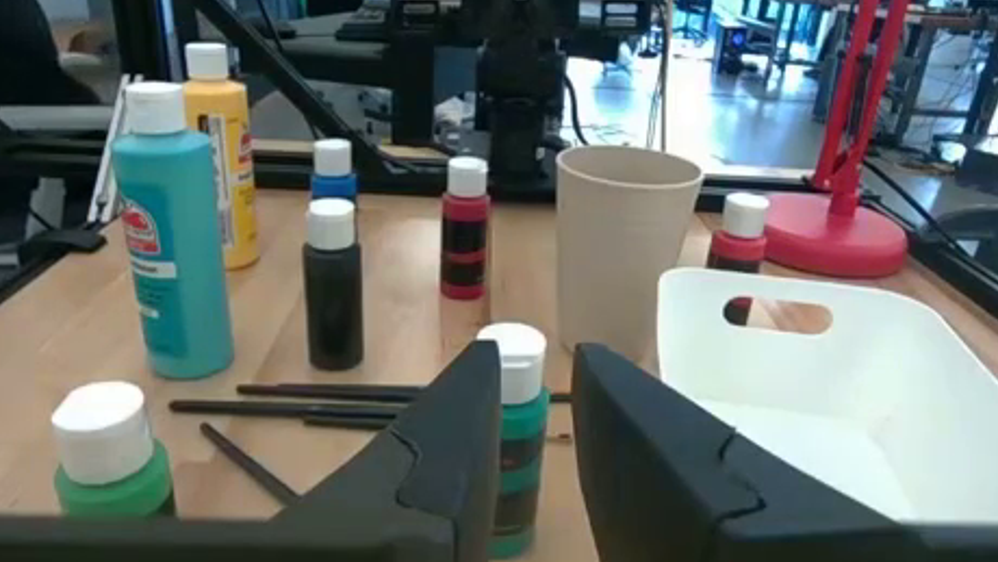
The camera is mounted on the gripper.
What depth does the camera see the teal paint bottle at (521, 341) at?
Answer: Looks like 10.7in.
From this vantage point, how far off is the black bottle at (328, 250)?
Answer: Somewhere near 15.4in.
Could you tell me the width of the black bottle at (328, 250)?
Answer: Close to 1.2in.
Tell me how long the black bottle at (328, 250) is, end to end.
Answer: It measures roughly 4.0in.
